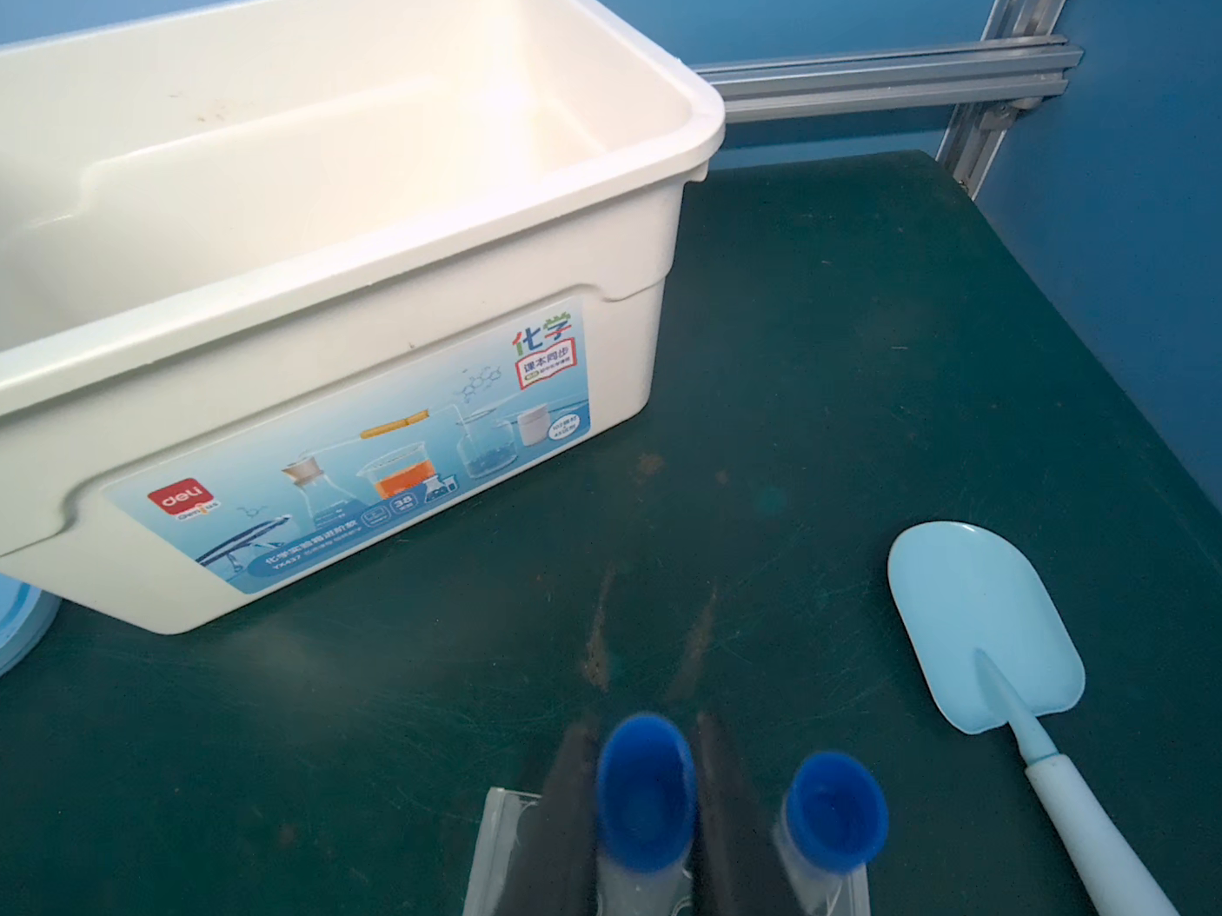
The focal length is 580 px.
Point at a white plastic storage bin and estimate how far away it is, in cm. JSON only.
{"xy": [229, 208], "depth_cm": 33.8}
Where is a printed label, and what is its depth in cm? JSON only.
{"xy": [299, 490], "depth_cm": 24.2}
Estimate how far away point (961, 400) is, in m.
0.362
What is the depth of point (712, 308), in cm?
40.9
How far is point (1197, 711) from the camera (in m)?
0.258
